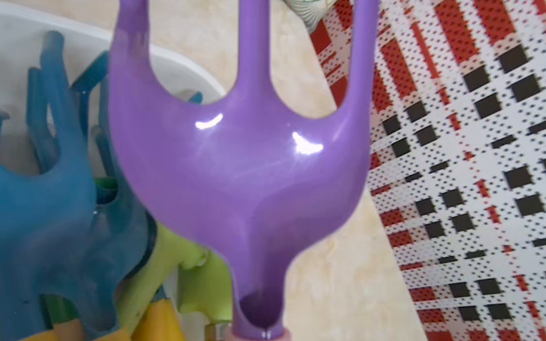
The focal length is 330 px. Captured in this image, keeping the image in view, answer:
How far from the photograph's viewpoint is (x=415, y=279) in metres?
0.465

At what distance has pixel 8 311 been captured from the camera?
97mm

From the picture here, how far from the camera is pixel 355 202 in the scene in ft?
0.303

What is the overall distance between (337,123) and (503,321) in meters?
0.448

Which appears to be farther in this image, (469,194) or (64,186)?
(469,194)

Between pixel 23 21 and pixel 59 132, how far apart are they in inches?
2.00

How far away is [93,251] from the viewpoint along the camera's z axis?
0.425 feet

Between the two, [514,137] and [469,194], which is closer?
[514,137]

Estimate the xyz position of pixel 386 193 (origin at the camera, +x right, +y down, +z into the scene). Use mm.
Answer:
(160, 34, 479)

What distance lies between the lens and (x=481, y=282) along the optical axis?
41.1cm

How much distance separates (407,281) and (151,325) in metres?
0.418

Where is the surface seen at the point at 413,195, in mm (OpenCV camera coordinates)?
(189, 34, 454)

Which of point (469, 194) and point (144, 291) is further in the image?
point (469, 194)

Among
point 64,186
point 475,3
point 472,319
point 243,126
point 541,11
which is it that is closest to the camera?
point 243,126

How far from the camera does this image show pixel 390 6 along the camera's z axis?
0.444 meters

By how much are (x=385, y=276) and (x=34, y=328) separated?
353mm

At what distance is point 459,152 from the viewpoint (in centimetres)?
41.0

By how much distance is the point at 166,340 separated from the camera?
0.518 feet

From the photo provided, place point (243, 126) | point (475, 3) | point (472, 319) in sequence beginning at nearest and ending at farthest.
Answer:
point (243, 126) < point (475, 3) < point (472, 319)

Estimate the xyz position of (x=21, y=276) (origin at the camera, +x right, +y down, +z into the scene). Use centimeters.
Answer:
(-8.6, 3.4, 10.4)

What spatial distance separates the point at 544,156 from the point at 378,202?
189mm

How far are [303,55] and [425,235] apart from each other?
27.4 centimetres

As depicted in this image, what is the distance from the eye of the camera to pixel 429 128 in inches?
16.93
